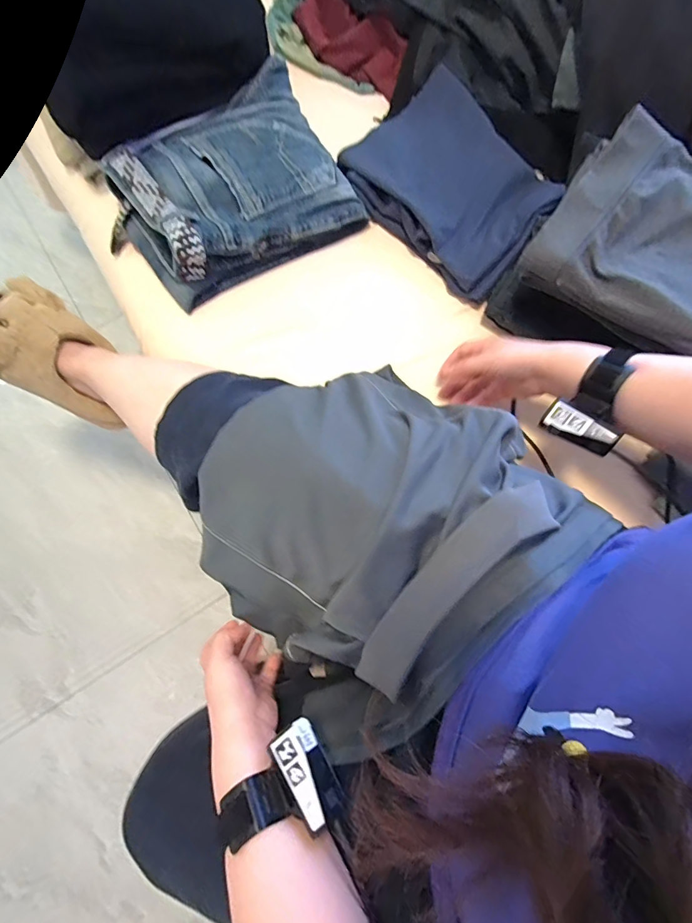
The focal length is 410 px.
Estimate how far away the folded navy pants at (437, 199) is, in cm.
61.5
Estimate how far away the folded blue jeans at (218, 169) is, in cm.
59.0
